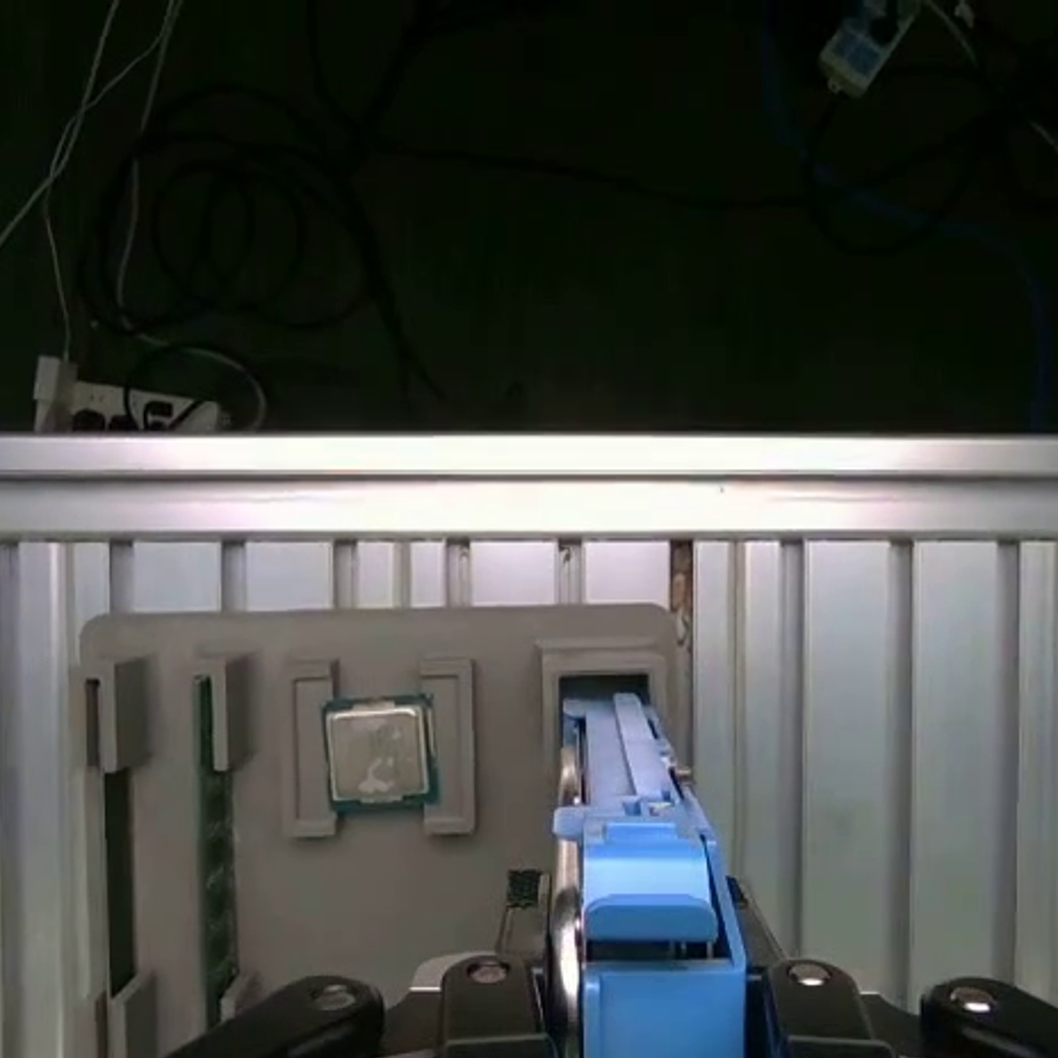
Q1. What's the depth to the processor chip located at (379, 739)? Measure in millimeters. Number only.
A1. 301

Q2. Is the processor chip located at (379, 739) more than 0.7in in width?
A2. Yes.

